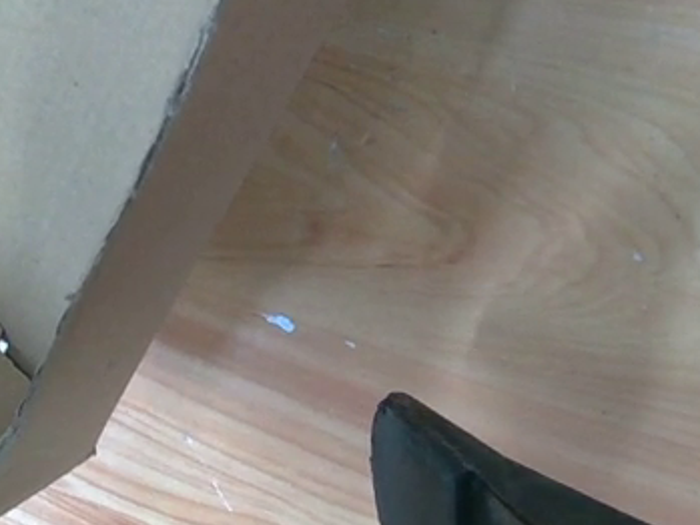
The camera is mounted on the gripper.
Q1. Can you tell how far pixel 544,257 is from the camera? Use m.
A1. Approx. 0.168 m.

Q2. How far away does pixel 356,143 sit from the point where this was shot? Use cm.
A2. Approx. 17.0 cm.

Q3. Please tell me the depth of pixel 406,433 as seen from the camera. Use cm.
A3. Approx. 12.3 cm.

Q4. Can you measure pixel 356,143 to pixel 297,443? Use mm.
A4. Approx. 69 mm.

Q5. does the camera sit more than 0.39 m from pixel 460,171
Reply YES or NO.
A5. NO.

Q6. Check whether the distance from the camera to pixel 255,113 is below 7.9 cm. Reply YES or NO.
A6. NO.

